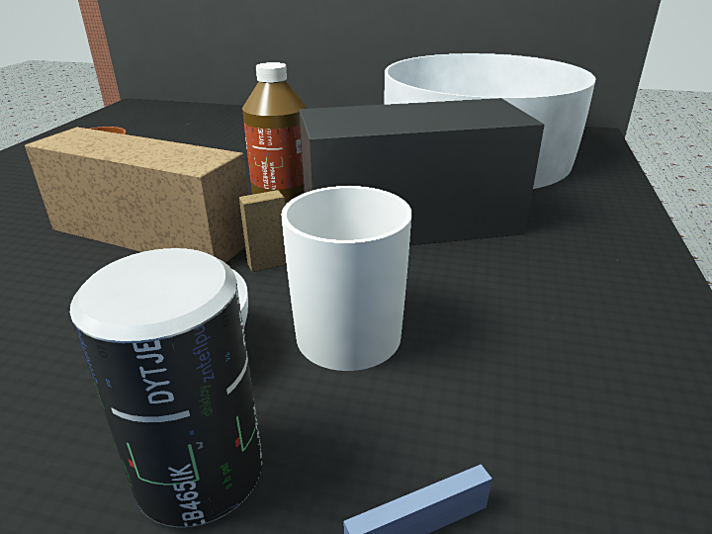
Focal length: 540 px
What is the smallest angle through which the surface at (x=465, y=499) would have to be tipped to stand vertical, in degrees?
0°.
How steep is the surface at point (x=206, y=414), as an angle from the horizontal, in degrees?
90°.
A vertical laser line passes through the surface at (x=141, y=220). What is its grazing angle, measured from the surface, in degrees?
0°.
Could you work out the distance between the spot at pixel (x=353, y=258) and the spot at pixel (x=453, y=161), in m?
0.20 m.
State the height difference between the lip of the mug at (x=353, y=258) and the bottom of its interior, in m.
0.09 m.
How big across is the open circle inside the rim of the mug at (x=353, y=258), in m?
0.07 m.
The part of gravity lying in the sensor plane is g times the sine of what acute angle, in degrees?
59°.
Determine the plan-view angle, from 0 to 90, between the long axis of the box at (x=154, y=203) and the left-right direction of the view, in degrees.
24°.
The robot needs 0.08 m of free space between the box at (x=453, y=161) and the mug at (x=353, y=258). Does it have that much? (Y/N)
N.
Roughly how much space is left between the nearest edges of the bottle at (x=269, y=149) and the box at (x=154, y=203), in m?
0.08 m.
